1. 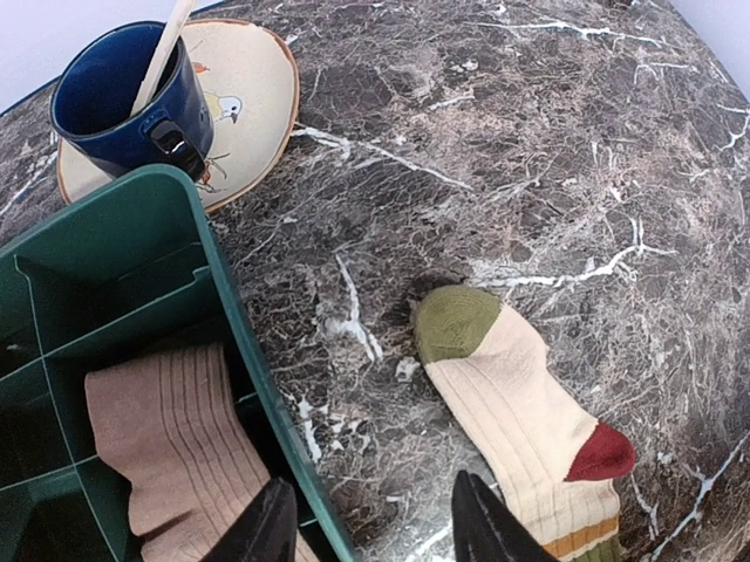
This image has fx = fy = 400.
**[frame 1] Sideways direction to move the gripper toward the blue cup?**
Left

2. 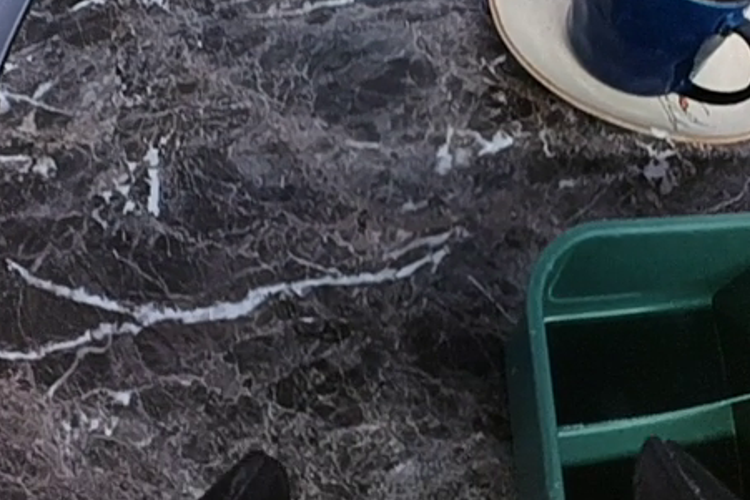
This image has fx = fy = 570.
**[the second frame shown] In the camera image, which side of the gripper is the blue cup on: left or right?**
Right

